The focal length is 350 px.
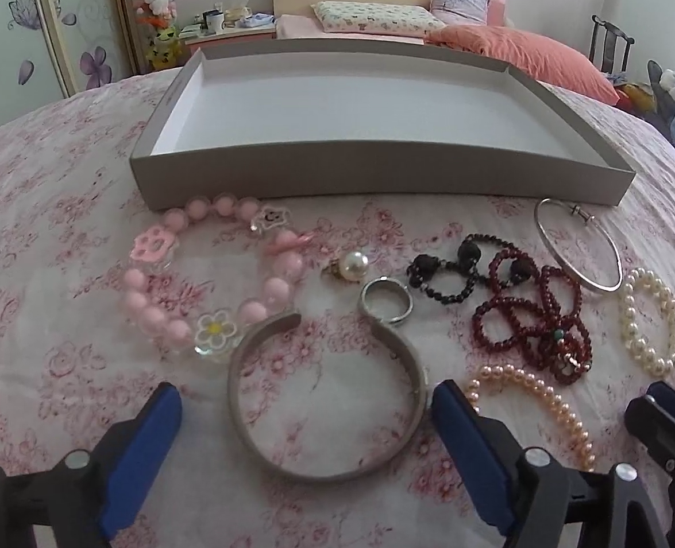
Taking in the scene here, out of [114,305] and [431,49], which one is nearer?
[114,305]

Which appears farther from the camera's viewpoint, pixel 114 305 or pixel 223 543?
pixel 114 305

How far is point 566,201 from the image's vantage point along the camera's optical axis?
7.94 inches

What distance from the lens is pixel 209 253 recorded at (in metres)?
0.153

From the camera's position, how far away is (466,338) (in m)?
0.134

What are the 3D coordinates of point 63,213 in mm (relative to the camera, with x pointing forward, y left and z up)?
(169, 169, 41)

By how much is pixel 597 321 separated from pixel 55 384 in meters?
0.254

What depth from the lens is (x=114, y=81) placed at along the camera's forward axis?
54.92 inches

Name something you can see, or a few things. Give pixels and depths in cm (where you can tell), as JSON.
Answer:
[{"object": "grey tray", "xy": [367, 179], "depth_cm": 17.3}, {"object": "open silver cuff", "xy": [246, 374], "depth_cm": 11.9}, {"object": "ring", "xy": [388, 302]}]

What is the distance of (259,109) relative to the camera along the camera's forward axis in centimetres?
24.0

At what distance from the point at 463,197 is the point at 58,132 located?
35.7 centimetres

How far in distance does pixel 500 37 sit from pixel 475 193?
4.043 ft

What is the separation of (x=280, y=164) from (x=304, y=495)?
0.452 feet

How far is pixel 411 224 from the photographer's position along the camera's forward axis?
17.2 centimetres

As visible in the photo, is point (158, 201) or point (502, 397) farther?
point (158, 201)

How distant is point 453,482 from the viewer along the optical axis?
99 millimetres

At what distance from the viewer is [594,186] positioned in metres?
0.188

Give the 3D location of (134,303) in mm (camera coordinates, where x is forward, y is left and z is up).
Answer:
(126, 82, -11)
